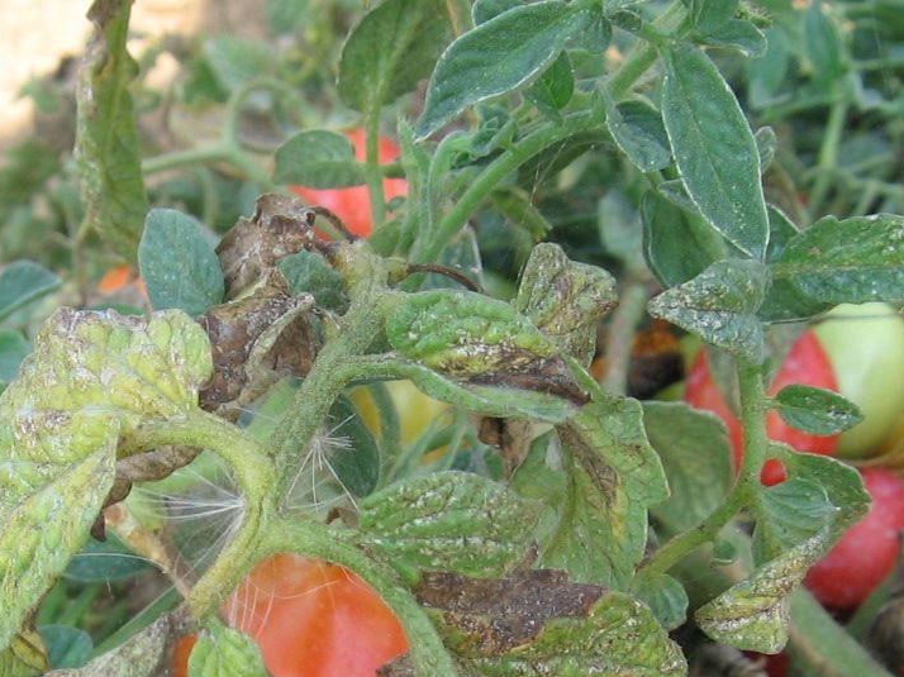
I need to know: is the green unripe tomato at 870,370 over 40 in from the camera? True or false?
False

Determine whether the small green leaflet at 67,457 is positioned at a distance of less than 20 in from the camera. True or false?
True

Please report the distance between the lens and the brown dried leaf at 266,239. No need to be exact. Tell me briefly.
Somewhere near 14 in.

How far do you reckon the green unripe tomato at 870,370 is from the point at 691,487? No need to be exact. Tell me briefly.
Best guess: 5 in.

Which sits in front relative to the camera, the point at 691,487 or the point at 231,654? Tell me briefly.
The closer one is the point at 231,654.

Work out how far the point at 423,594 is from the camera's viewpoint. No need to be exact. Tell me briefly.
Somewhere near 13 in.

